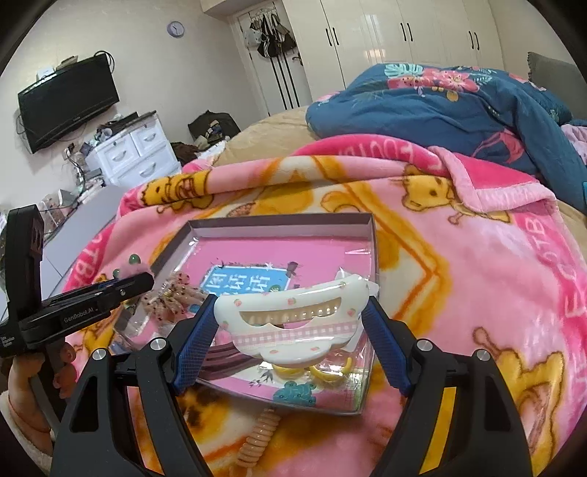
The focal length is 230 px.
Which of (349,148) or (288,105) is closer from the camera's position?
(349,148)

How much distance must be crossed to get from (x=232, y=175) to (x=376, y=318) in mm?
409

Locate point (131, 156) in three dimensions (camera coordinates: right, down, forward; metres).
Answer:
(-1.028, -0.543, 1.094)

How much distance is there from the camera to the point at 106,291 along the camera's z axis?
131 millimetres

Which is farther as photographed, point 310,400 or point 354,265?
point 354,265

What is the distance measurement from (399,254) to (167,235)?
0.43 m

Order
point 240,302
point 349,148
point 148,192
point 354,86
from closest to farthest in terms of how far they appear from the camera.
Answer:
point 240,302 < point 349,148 < point 148,192 < point 354,86

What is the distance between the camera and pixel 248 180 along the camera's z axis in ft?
1.40

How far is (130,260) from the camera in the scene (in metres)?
0.18

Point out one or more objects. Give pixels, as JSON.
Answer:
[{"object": "coiled peach hair tie", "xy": [258, 436]}]

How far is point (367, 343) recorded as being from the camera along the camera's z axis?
0.580 ft

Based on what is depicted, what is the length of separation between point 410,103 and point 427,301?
389 millimetres

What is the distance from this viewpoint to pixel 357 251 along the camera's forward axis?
277 mm

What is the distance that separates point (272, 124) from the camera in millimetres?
1094

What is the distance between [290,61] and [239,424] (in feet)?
11.08

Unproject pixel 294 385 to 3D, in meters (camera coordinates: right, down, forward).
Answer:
(0.002, 0.129, 0.173)

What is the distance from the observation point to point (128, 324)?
0.777 feet

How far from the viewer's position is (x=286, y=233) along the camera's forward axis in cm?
32.5
